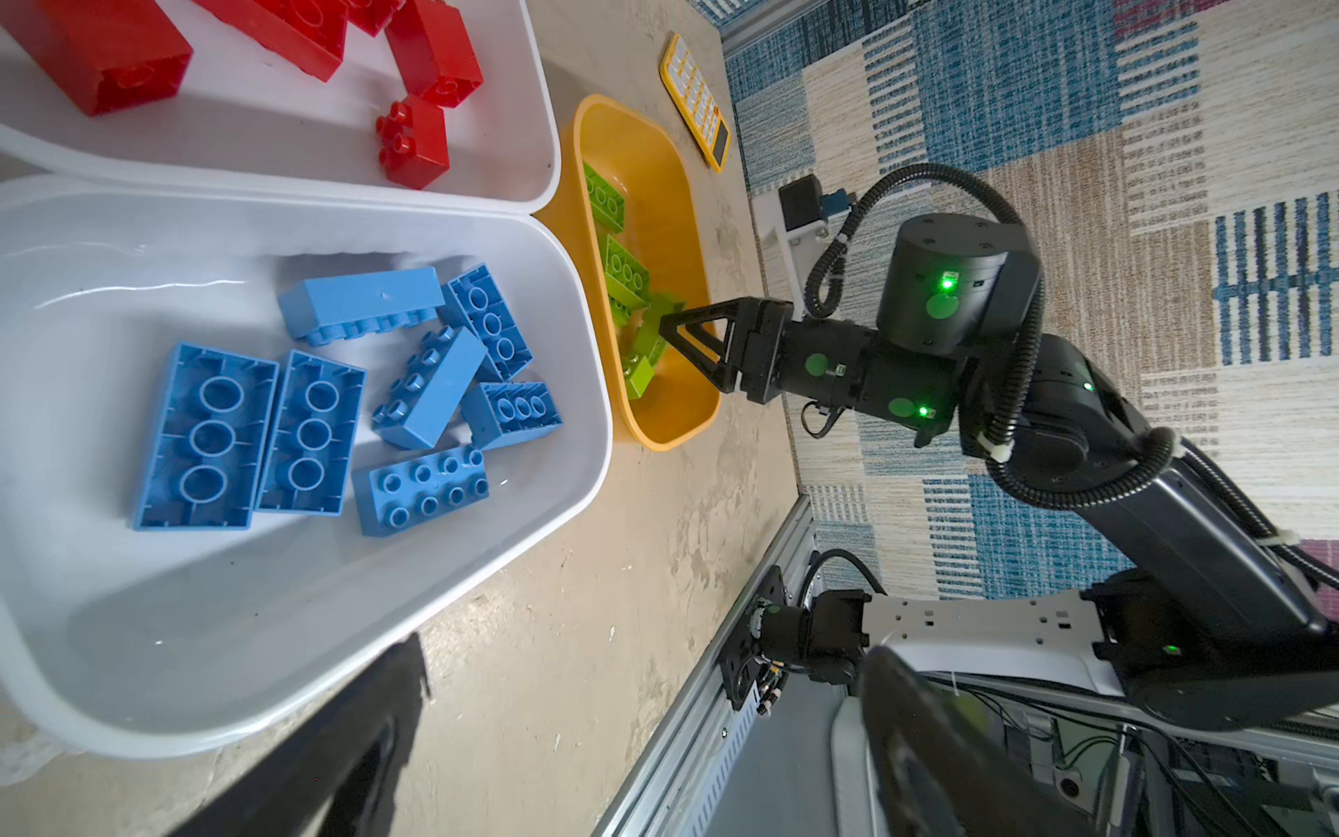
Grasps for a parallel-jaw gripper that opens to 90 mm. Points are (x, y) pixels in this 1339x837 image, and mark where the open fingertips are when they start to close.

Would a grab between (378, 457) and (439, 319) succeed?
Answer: Yes

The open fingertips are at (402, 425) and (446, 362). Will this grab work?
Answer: No

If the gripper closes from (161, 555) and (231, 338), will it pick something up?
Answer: Yes

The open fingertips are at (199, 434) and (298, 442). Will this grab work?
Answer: No

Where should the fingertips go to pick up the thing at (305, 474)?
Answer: [[99, 418], [360, 452]]

